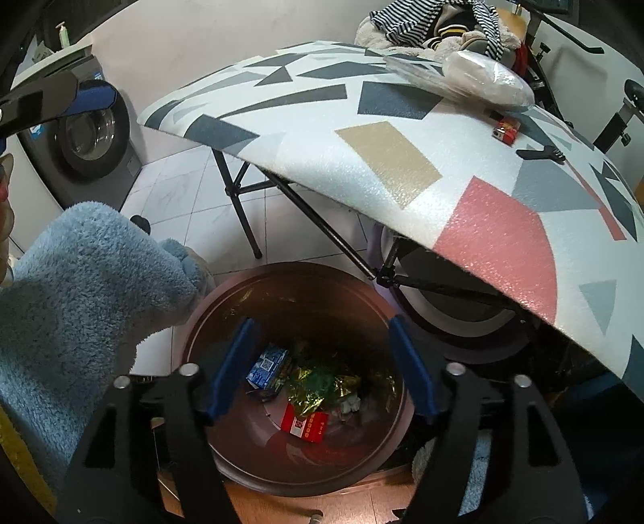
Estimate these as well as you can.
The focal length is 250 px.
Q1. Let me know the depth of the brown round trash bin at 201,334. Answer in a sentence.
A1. The depth is 0.26 meters.

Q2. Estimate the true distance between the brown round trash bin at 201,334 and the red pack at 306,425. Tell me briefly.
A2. roughly 0.24 meters

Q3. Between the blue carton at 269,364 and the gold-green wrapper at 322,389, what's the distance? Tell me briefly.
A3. Roughly 0.10 meters.

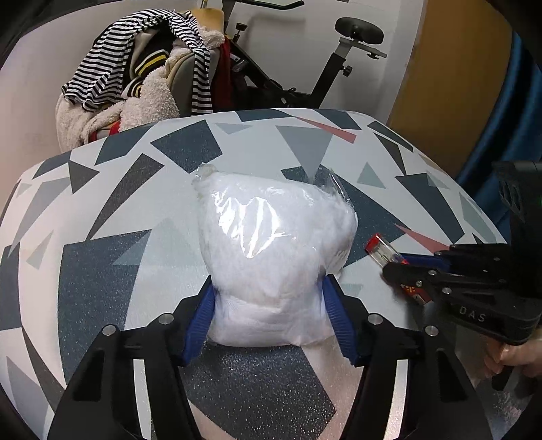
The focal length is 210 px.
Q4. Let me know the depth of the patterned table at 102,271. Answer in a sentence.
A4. The depth is 0.14 meters.

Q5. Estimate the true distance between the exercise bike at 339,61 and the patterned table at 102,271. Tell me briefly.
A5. roughly 0.96 meters

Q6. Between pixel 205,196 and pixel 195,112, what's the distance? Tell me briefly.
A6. Roughly 0.50 meters.

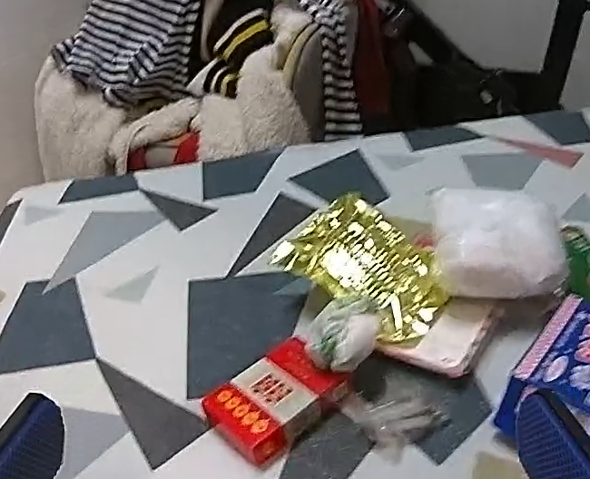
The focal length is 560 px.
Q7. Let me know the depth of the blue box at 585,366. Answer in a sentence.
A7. The depth is 0.31 meters.

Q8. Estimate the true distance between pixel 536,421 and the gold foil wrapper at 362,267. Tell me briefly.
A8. roughly 0.33 meters

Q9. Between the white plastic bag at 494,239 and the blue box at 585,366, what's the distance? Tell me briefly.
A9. Roughly 0.12 meters.

